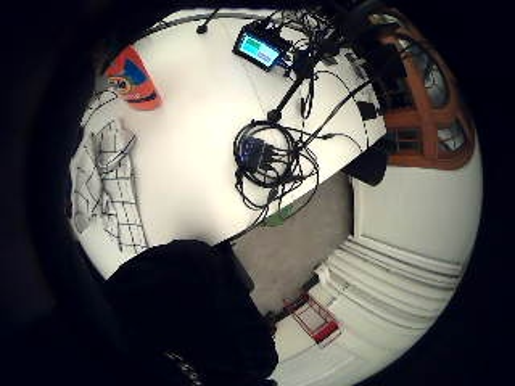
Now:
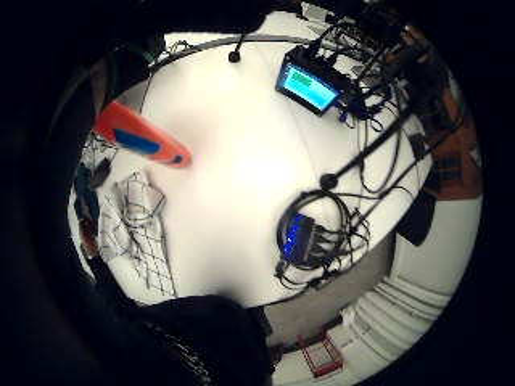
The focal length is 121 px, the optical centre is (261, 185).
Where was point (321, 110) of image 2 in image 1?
[267, 66]
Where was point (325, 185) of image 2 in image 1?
[272, 119]
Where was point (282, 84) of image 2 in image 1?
[238, 48]
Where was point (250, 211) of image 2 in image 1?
[211, 137]
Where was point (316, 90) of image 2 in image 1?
[264, 51]
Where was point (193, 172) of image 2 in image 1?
[162, 113]
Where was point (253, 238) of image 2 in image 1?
[215, 161]
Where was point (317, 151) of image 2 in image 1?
[265, 96]
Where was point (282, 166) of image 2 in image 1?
[236, 104]
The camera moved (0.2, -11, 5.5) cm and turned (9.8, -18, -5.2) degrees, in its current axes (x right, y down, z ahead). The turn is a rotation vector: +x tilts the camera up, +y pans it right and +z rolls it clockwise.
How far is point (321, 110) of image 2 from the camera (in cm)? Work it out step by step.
Match in image 1: (267, 66)
Lens distortion: too large to triangulate
Depth by eye ≈ 21.0 cm
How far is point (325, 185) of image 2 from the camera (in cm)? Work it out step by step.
Match in image 1: (272, 119)
Lens distortion: too large to triangulate
Depth by eye ≈ 21.1 cm
